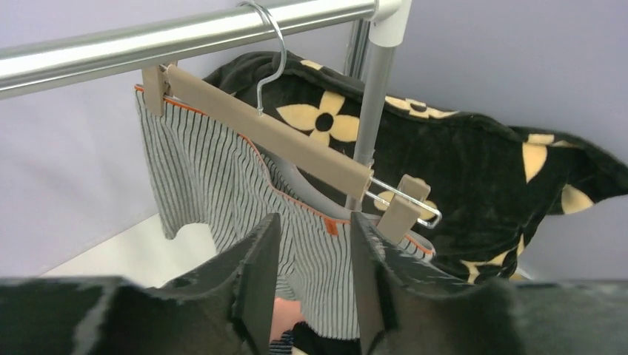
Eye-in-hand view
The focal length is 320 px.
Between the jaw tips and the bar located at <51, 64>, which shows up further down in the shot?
The jaw tips.
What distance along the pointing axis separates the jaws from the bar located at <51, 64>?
49 millimeters.
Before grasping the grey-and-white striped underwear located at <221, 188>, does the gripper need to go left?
Yes.
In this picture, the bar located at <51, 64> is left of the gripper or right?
Left.
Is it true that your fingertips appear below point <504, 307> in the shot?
No.
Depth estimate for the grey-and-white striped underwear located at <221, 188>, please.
334 millimeters.
